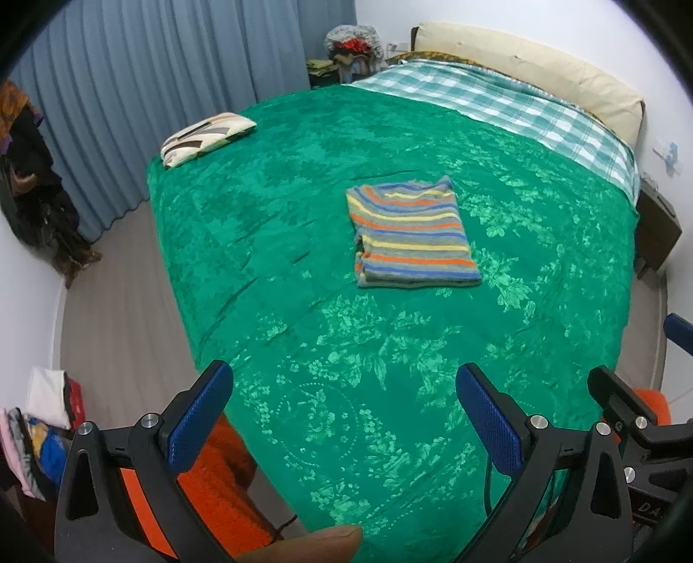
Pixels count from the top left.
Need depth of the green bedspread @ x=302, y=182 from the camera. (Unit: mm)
611 millimetres
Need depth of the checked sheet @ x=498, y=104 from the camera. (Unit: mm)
989 millimetres
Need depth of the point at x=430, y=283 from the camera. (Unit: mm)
367 millimetres
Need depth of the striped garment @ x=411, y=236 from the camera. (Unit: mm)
423 millimetres
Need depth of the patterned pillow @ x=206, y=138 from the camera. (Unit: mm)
892 millimetres
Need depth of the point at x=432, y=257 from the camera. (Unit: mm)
388 millimetres
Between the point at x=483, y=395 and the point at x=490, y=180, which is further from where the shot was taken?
The point at x=490, y=180
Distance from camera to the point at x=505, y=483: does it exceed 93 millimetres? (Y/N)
Y
